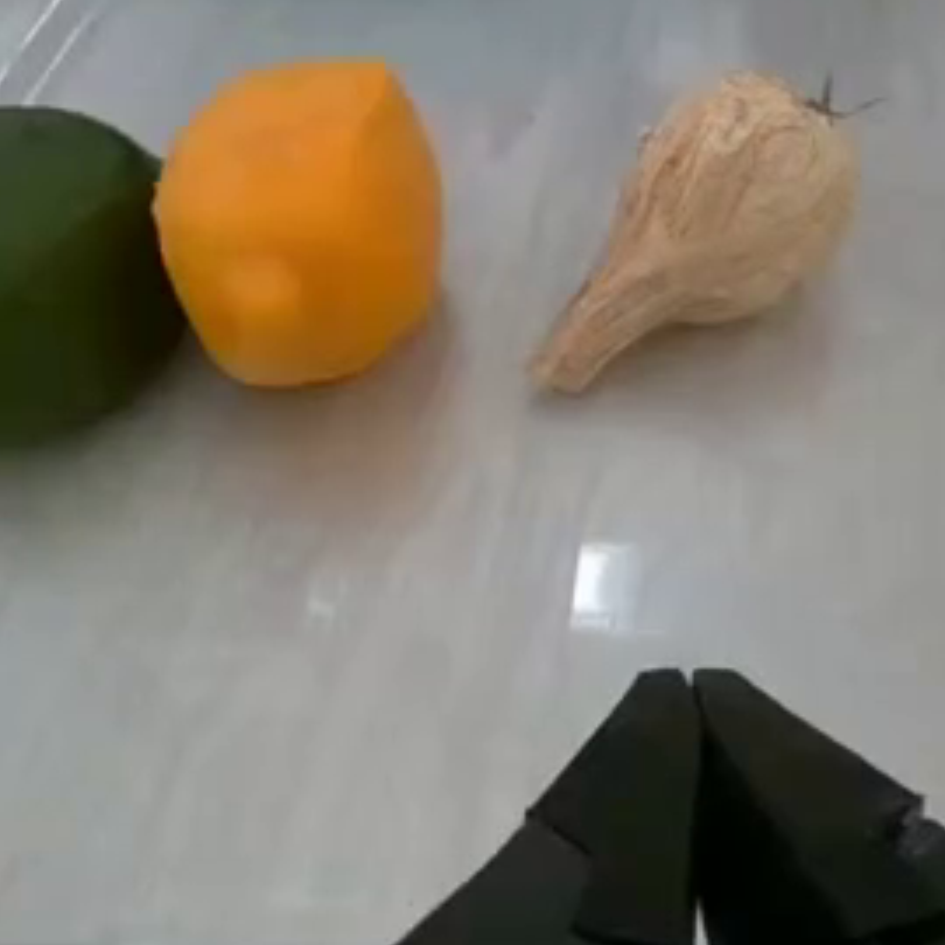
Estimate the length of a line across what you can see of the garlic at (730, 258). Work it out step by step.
Actual span ≈ 3.7 cm
Edge pixels: (620, 203), (793, 289)
Span in pixels = √((793 − 620)² + (289 − 203)²) = 193 px
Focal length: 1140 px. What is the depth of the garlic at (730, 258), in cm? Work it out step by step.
Distance = focal length × actual span ÷ span in pixels = 1140 × 3.7 ÷ 193 = 21.9 cm
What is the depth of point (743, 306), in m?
0.22
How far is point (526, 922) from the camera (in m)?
0.06
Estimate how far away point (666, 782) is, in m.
0.08
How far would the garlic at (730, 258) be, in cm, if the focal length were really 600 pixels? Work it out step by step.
Distance = focal length × actual span ÷ span in pixels = 600 × 3.7 ÷ 193 = 11.5 cm
